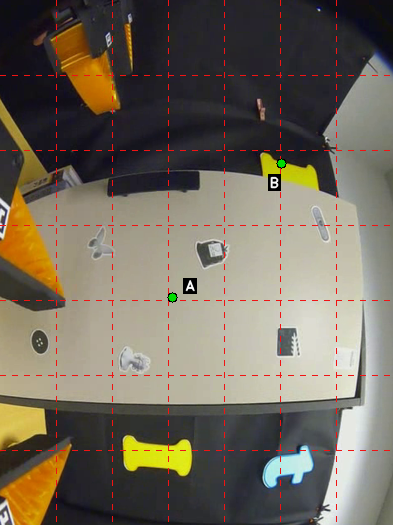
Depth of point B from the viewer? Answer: 95 centimeters
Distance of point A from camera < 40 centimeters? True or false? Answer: True
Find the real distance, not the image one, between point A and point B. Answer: 88 centimeters
